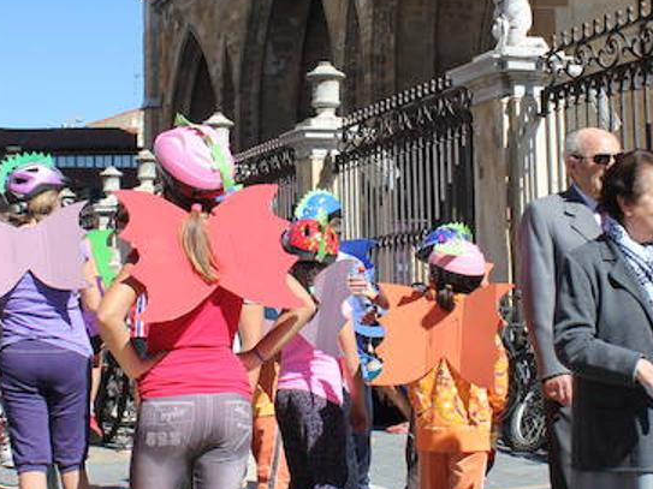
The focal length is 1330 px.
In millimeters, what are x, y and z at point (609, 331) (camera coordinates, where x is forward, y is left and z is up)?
(4101, -871, -266)

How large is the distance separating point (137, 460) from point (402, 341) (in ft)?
4.76

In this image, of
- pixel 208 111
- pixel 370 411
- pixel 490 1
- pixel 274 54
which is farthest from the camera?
pixel 208 111

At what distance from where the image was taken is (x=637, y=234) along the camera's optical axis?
13.7 feet

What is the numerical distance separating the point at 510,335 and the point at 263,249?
6.55 metres

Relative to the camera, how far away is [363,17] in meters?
21.4

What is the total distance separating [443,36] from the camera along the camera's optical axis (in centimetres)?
2113

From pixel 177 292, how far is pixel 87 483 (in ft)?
7.20

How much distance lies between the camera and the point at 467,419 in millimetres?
5135

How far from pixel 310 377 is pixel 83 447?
1.05 metres

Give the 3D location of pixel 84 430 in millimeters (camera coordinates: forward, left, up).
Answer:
(5875, 1059, -815)

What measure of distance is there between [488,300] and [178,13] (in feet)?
91.5

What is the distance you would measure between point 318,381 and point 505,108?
5.35 metres

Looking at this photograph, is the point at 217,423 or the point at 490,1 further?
the point at 490,1

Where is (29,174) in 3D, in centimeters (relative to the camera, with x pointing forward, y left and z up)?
(580, 129, 30)

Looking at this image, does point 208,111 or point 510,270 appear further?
point 208,111

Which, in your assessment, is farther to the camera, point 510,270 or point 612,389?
point 510,270

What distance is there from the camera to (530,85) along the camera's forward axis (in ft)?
34.8

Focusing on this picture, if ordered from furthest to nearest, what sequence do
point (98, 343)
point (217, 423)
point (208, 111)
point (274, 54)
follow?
1. point (208, 111)
2. point (274, 54)
3. point (98, 343)
4. point (217, 423)

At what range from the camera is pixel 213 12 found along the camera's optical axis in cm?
2981

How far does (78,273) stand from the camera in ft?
18.6

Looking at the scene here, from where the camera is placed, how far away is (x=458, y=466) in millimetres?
5094

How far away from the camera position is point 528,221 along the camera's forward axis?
4903 mm
